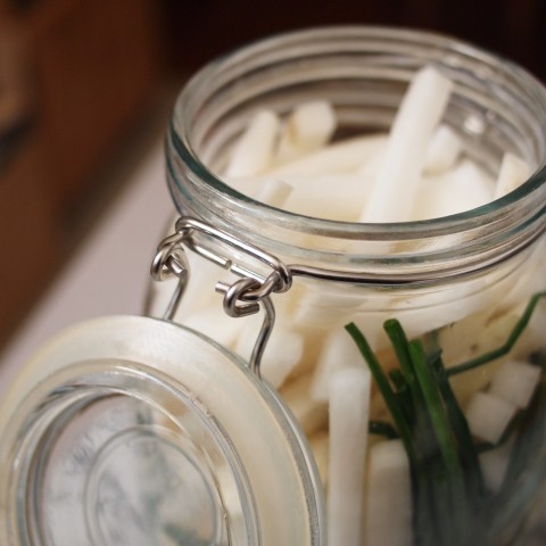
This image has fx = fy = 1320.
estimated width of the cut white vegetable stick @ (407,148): 1.1 centimeters
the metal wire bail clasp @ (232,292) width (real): 3.2 centimeters
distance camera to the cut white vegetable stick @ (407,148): 37.6 centimeters
